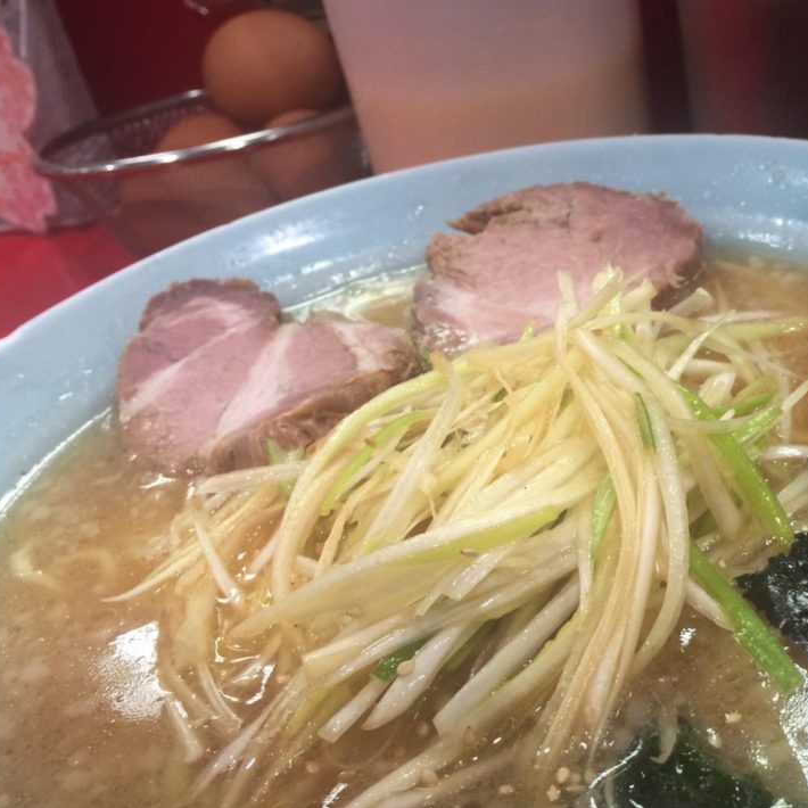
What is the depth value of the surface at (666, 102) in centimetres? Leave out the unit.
39.2
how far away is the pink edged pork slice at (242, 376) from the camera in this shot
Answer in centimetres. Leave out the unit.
28.2
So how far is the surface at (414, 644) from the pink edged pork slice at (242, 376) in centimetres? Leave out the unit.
10.1
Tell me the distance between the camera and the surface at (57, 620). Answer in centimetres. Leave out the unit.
23.6
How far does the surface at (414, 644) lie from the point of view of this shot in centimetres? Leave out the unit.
20.8
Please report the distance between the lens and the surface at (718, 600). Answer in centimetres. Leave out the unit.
20.9
